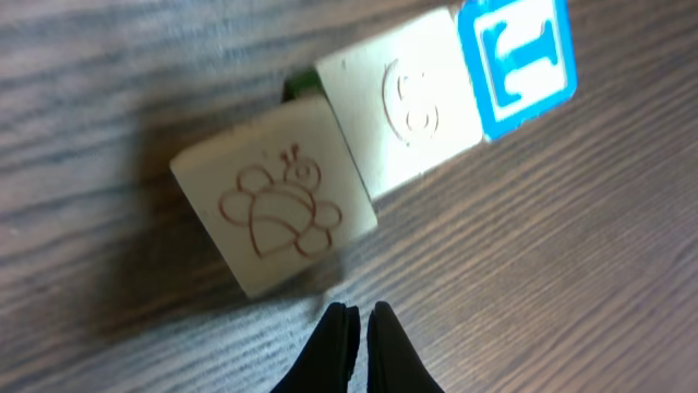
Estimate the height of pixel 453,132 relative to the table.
3.0 cm

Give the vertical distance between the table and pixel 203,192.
2.9 cm

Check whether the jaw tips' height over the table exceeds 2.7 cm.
no

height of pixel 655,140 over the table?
0.0 cm

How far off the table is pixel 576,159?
0.0 cm

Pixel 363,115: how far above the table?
3.0 cm

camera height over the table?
9.6 cm

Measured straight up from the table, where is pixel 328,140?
3.0 cm

